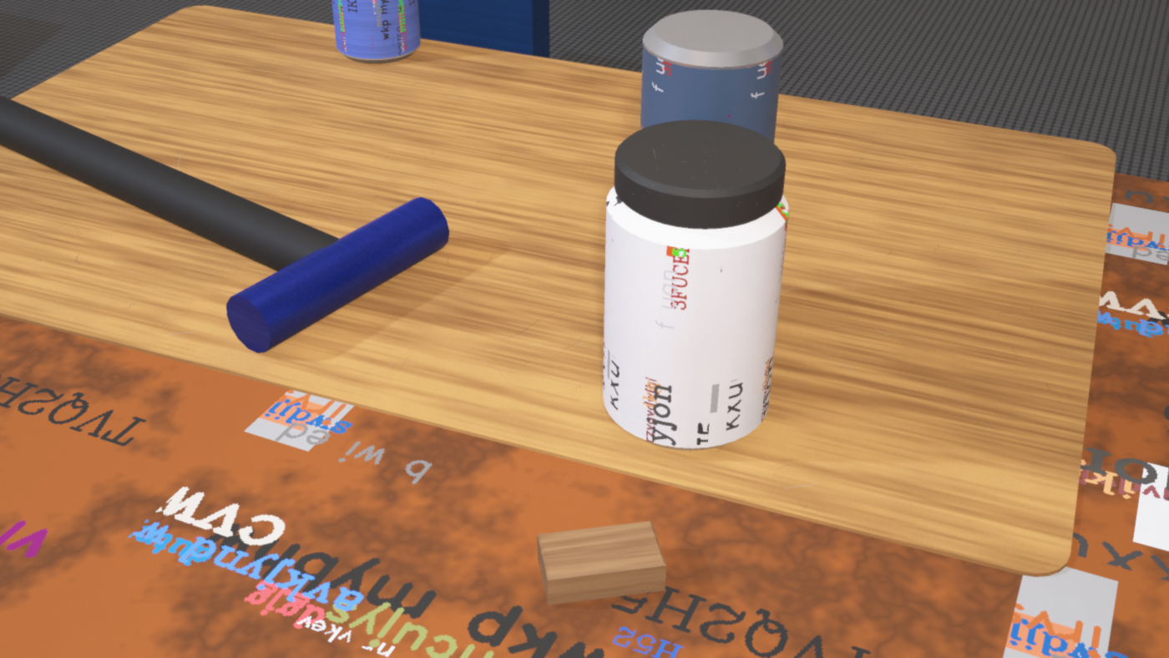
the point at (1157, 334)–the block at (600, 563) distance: 29.1 cm
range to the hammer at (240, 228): 59.7 cm
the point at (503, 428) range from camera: 50.6 cm
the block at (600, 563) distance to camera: 42.8 cm
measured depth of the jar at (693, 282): 44.8 cm
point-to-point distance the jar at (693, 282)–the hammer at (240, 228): 24.7 cm
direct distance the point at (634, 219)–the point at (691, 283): 3.0 cm
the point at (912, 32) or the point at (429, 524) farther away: the point at (912, 32)
